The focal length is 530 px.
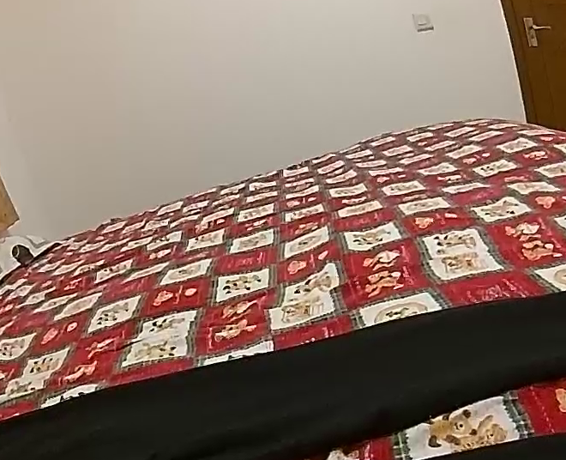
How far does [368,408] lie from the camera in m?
0.358

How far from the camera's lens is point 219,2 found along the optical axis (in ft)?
7.794

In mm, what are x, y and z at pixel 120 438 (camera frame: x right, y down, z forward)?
(-139, 170, 403)

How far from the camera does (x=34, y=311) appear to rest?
3.071ft

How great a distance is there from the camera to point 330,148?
254.0 centimetres

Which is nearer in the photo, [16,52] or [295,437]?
[295,437]

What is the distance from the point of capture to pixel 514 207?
730 mm

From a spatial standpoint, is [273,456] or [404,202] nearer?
[273,456]

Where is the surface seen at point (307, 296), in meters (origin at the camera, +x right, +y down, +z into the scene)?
(0.030, 0.080, 0.636)

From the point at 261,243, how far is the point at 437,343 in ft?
1.720

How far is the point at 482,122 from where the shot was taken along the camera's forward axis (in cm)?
149.5

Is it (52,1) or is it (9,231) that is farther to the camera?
(52,1)

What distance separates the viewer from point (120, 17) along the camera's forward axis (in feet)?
7.719

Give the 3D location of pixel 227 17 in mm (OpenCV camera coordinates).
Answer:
(-251, -1042, 2395)

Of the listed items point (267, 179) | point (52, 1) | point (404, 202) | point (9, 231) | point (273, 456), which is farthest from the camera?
point (52, 1)

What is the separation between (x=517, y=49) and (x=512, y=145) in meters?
1.715

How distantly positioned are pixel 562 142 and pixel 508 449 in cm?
97.3

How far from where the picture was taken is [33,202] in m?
2.381

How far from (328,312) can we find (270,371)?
0.445ft

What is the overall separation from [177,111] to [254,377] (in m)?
2.187

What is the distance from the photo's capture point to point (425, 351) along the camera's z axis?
415 millimetres

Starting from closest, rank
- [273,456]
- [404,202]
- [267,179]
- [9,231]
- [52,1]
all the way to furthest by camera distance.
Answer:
1. [273,456]
2. [404,202]
3. [267,179]
4. [9,231]
5. [52,1]

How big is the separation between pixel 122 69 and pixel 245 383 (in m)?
2.289
